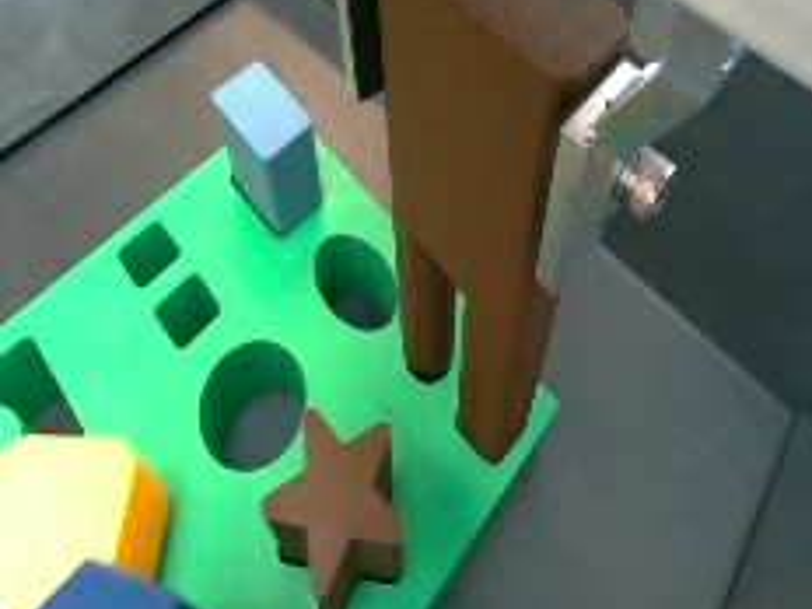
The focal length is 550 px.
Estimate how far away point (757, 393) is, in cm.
34.9
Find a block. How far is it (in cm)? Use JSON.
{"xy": [267, 134], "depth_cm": 28.1}
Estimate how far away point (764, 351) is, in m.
0.340
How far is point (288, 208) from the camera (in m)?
0.305
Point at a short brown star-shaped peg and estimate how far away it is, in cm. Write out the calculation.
Location: (334, 519)
Edge pixels: (272, 523), (390, 510)
Span in pixels = √((390 - 272)² + (523 - 510)²) = 119 px
Actual span ≈ 4.4 cm
Depth = focal length · actual span / span in pixels = 550 · 4.4 / 119 = 20.3 cm
